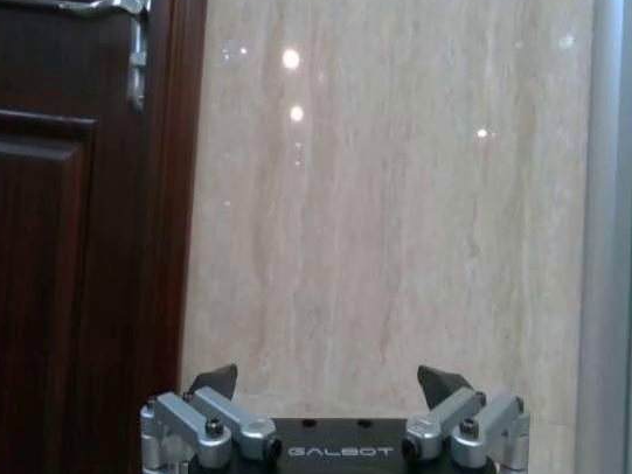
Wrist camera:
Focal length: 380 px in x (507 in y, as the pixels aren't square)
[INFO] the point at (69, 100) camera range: 529 mm
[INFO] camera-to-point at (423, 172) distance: 462 mm
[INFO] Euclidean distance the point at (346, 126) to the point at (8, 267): 482 mm
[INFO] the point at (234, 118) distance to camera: 457 mm
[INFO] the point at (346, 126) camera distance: 462 mm
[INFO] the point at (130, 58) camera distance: 530 mm
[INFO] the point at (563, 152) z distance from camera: 468 mm
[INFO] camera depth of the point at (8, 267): 512 mm
